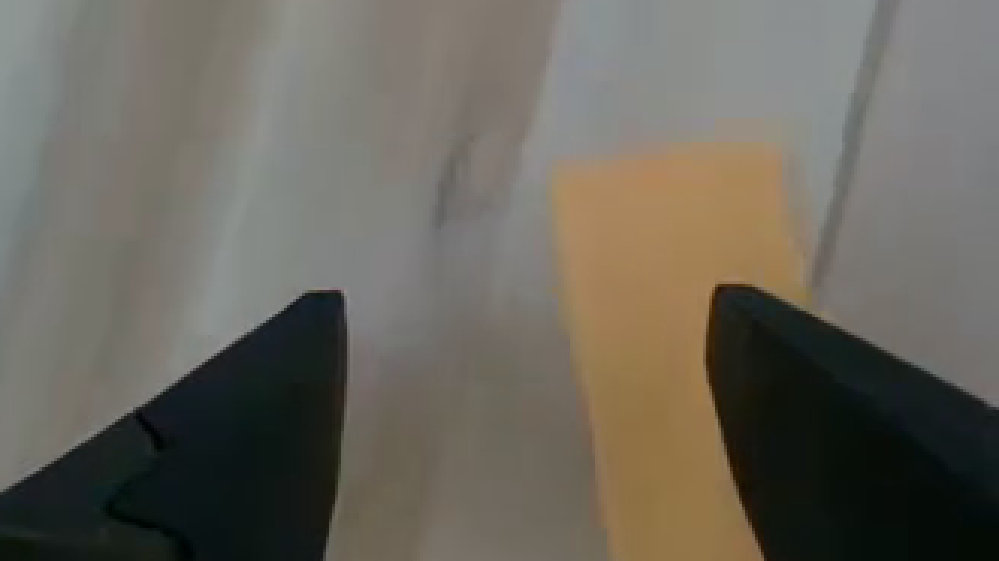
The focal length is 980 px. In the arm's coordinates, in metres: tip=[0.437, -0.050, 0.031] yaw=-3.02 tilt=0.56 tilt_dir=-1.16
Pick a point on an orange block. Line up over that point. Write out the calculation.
Orange block: at (671, 378)
Where the gripper would land: (548, 338)
Gap right in the picture ≈ 0.018 m
Gap up in the picture ≈ -0.005 m
Picture right, in the arm's axes = (cos(yaw), sin(yaw)) = (cos(-3.02), sin(-3.02)) = (-0.993, -0.121)
Picture up, in the arm's axes = (-sin(yaw), cos(yaw)) = (0.121, -0.993)
Move = gap right × picture right + gap up × picture up = 0.018 × (-0.993, -0.121) + (-0.005) × (0.121, -0.993) = (-0.018, 0.003) m
Goal = tip + move = (0.437, -0.050) + (-0.018, 0.003) = (0.419, -0.047) m
Distance to move = √((-0.018)² + 0.003²) = 0.018 m
Lined up before moving (within 0.02 m)? 0.018 < 0.02, so yes
